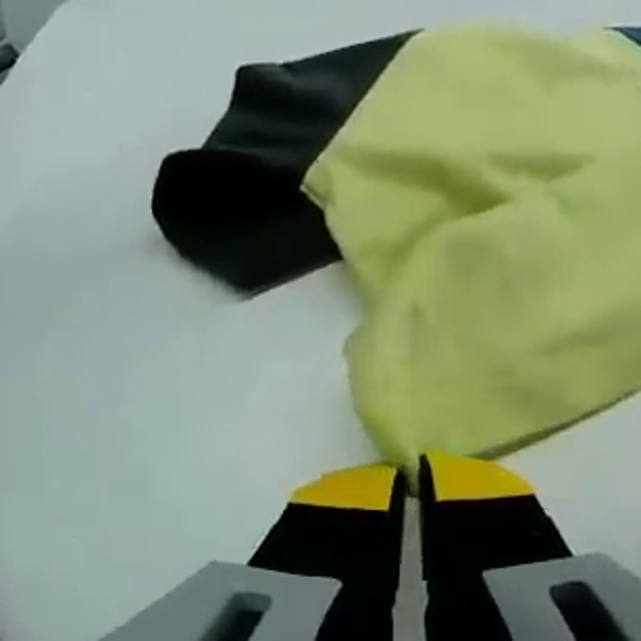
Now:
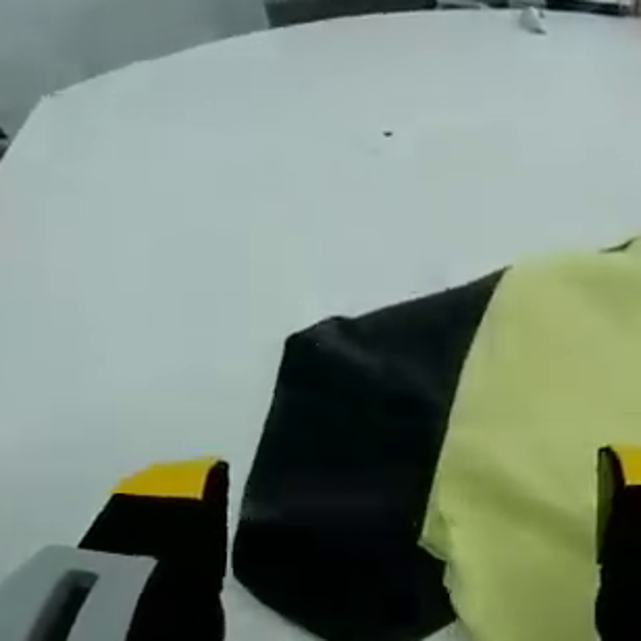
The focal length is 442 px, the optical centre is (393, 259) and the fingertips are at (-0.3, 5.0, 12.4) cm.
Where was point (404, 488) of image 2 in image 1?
[302, 155]
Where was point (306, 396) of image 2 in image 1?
[246, 110]
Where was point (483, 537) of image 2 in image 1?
[365, 192]
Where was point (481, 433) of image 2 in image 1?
[378, 123]
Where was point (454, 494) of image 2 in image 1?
[343, 159]
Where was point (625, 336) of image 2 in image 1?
[539, 87]
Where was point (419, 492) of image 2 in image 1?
[312, 154]
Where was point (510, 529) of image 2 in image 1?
[391, 187]
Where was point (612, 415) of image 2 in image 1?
[507, 132]
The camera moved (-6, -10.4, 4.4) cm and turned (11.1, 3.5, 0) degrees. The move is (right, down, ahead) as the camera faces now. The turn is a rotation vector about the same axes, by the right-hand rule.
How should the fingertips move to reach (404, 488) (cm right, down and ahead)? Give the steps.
In image 1: (302, 155)
Lens distortion: too large to triangulate
Depth ≈ 16.5 cm
Right of the camera ≈ 0.5 cm
Down from the camera ≈ 9.4 cm
Offset = (right, down, depth) - fingertips = (0.5, 9.4, 16.5) - (-0.3, 5.0, 12.4) = (0.8, 4.4, 4.1) cm
Between the fingers? no
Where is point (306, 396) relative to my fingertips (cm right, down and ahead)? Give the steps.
In image 1: (246, 110)
Lens distortion: too large to triangulate
Depth ≈ 19.9 cm
Right of the camera ≈ -4.1 cm
Down from the camera ≈ 6.5 cm
Offset = (right, down, depth) - fingertips = (-4.1, 6.5, 19.9) - (-0.3, 5.0, 12.4) = (-3.8, 1.5, 7.5) cm
Between the fingers? no
